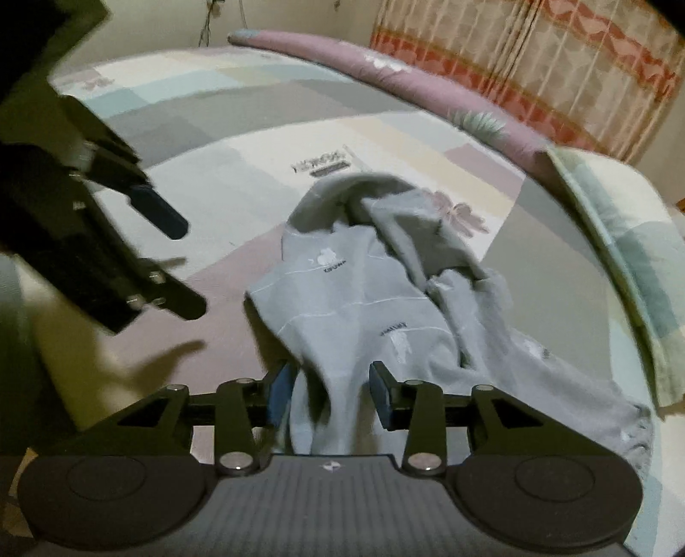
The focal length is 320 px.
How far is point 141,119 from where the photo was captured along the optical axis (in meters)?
0.377

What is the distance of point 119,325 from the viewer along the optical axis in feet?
0.341

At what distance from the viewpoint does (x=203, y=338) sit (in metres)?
0.196

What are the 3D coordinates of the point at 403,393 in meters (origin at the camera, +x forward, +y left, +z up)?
(0.097, -0.023, -0.032)

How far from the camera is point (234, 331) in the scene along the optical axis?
0.205 m

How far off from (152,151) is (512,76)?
239.3cm

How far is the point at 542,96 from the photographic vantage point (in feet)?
5.097

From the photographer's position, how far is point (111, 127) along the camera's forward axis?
13.80 inches

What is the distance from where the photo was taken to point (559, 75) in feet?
4.507

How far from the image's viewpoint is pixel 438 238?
25.4 centimetres

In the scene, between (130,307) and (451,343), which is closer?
(130,307)

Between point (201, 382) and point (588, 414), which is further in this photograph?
point (588, 414)

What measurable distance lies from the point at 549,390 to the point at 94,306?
0.338m

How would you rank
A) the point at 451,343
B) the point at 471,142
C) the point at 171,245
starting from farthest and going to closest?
the point at 471,142 > the point at 171,245 > the point at 451,343

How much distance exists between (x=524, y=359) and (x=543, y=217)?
1.382 feet

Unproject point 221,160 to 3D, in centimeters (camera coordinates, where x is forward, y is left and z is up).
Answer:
(33.6, 13.1, 15.8)

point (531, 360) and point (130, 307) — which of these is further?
point (531, 360)

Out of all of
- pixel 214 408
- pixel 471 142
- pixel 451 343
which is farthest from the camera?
pixel 471 142

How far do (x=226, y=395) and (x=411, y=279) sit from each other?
0.658ft

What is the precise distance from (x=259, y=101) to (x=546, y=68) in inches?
87.19

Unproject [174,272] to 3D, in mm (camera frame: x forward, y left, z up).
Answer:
(222, 121, 17)

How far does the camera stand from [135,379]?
0.165 m

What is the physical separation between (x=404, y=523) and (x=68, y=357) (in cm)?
22.0
